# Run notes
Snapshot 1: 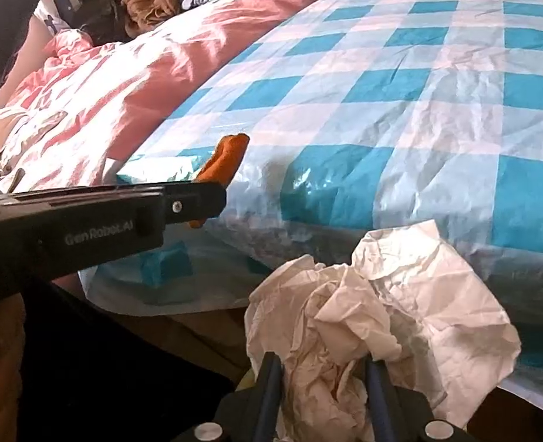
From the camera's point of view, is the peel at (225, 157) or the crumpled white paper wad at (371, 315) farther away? My answer is the peel.
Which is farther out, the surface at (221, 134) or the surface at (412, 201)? The surface at (221, 134) is farther.
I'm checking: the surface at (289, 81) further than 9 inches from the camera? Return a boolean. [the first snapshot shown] true
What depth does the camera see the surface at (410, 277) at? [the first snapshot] 4.8 inches or so.
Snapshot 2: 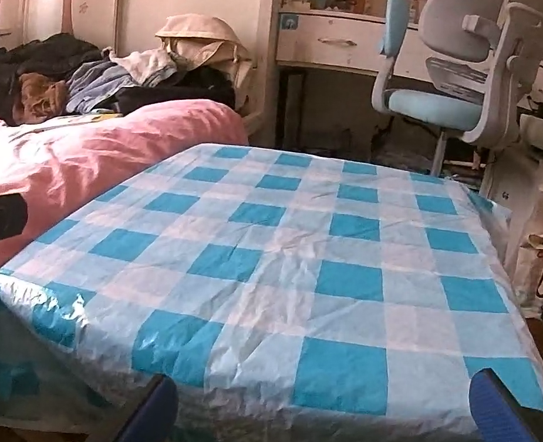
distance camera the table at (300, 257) It's 13.0 inches away.
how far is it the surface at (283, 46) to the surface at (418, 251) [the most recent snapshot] My estimate is 41.4 inches.
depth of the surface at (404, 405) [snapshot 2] Estimated at 7.0 inches.
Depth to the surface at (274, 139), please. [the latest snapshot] I'd estimate 54.2 inches.
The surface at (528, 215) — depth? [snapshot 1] It's 4.8 inches away.
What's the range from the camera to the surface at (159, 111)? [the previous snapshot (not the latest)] Around 14.6 inches.
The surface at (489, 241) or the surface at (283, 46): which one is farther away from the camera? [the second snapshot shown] The surface at (283, 46) sits farther back.
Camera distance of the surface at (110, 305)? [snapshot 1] Depth: 11.7 inches.
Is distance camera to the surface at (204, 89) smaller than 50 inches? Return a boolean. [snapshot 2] true
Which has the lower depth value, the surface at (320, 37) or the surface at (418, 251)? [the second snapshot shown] I'd say the surface at (418, 251).
